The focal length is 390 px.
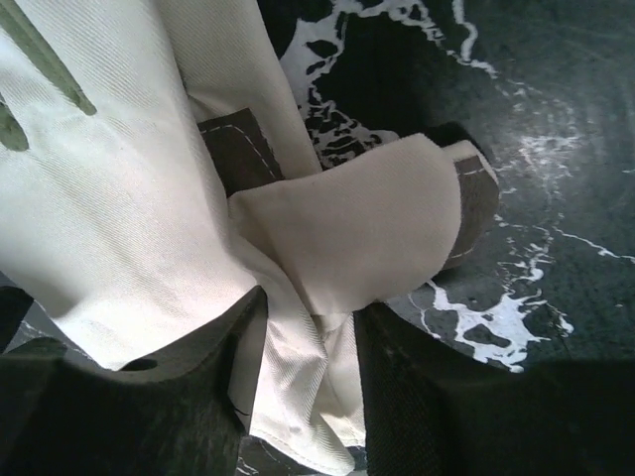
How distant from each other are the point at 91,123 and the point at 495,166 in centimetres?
12.0

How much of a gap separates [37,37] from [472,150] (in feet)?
0.392

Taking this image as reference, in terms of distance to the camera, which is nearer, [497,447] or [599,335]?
[497,447]

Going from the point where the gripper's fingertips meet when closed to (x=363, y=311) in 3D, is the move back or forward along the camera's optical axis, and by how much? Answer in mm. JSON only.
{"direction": "back", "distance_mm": 33}

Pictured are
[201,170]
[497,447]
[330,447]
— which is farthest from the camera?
[330,447]

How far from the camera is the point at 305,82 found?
109 mm

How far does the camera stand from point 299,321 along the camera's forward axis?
0.130 metres

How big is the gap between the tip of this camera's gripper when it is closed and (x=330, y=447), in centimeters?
6.8

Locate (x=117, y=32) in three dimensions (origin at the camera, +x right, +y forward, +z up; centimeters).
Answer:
(-5.1, 9.7, 5.3)

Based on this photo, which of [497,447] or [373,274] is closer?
[497,447]

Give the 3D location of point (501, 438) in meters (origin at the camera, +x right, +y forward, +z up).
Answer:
(0.017, 0.036, -0.018)

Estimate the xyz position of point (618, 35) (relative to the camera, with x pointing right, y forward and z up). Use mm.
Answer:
(69, 89, 48)

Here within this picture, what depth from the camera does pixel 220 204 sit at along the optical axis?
4.56 inches

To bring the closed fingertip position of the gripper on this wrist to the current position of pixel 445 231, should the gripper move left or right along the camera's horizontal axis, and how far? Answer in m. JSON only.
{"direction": "right", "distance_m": 0.036}

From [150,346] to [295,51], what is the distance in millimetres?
136

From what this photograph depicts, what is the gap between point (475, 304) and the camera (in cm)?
14.2

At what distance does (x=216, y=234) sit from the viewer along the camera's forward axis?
0.428 ft

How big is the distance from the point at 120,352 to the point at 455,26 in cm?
17.7

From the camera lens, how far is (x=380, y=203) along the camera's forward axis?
0.104 metres

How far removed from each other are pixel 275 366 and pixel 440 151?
10.1 cm

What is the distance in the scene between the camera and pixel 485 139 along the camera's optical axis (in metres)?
0.108

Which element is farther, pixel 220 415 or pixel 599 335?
pixel 599 335

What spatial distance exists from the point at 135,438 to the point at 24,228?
0.135 m

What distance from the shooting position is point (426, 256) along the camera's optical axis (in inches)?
4.23

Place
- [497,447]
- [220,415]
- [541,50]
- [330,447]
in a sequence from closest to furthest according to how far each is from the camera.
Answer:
[497,447], [220,415], [541,50], [330,447]

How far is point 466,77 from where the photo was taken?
10.0 centimetres

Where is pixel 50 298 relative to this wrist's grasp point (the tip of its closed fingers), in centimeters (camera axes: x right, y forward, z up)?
(-10.6, 0.7, -0.4)
